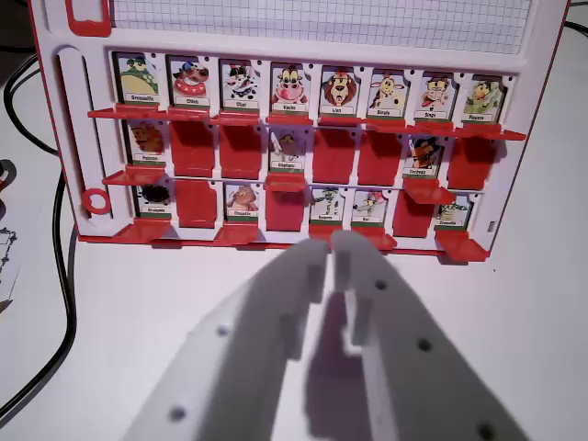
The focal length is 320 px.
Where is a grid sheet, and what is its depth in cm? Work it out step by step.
Position in the image: (462, 25)
Edge pixels: (118, 27), (524, 27)
Size in pixels = 524 - 118 = 406 px
True size: about 24.3 cm
Depth = focal length * true size / size in pixels = 320 * 24.3 / 406 = 19.2 cm
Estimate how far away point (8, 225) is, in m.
0.247
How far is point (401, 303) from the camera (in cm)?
7.2
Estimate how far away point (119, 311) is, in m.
0.227
